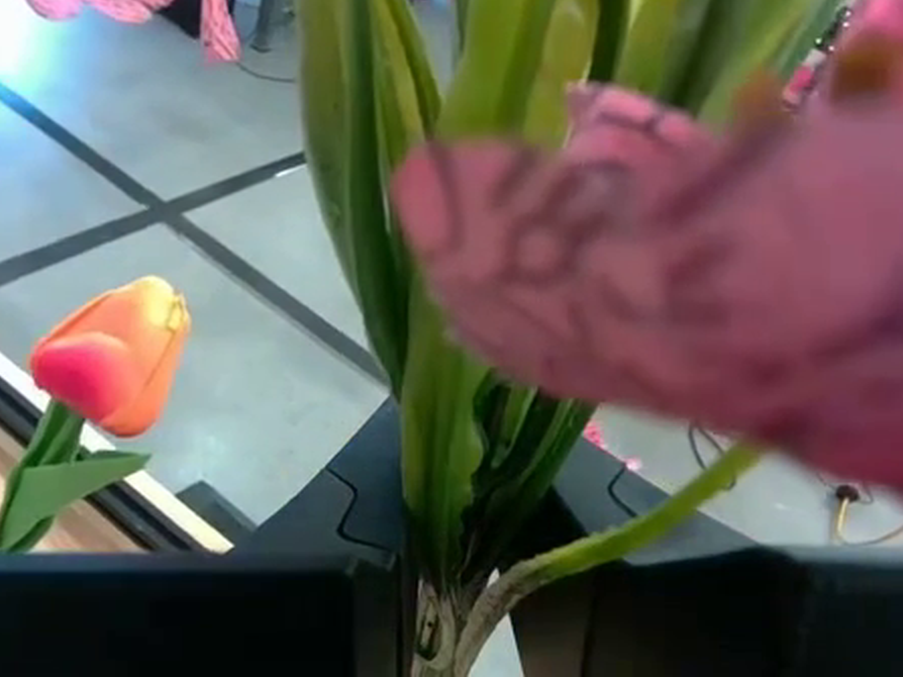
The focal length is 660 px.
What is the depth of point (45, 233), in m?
1.813
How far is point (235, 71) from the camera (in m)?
2.932
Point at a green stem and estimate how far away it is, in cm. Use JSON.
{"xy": [596, 548], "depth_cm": 6.2}
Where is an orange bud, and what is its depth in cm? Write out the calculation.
Position in the image: (104, 362)
Edge pixels: (76, 411), (162, 282)
Size in the image = sqrt((162 - 76)^2 + (411 - 282)^2) = 155 px
Physical size ≈ 4.1 cm
Depth = focal length * physical size / size in the image = 660 * 4.1 / 155 = 17.5 cm
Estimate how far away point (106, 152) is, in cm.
218.0
